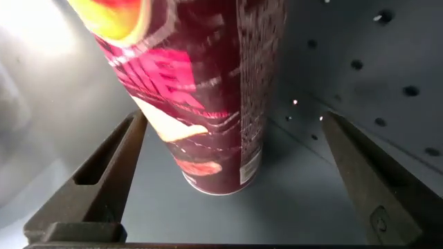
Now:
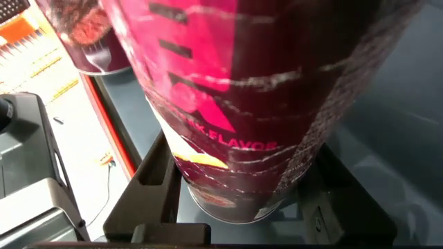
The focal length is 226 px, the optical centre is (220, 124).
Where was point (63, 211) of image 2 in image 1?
out of view
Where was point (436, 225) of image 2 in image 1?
out of view
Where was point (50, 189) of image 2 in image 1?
out of view
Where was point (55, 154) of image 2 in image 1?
out of view
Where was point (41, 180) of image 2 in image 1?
out of view
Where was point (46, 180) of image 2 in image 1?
out of view
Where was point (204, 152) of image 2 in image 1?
moved
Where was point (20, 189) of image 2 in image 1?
out of view
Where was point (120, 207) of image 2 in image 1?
on the gripper
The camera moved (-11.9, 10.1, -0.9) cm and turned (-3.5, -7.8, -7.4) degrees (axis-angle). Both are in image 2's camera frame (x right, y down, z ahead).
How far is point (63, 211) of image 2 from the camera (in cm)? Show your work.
In image 1: out of view, so can't triangulate
Depth ~ 31.2 cm
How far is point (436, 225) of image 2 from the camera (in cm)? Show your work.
In image 1: out of view, so can't triangulate
Depth ~ 13.1 cm
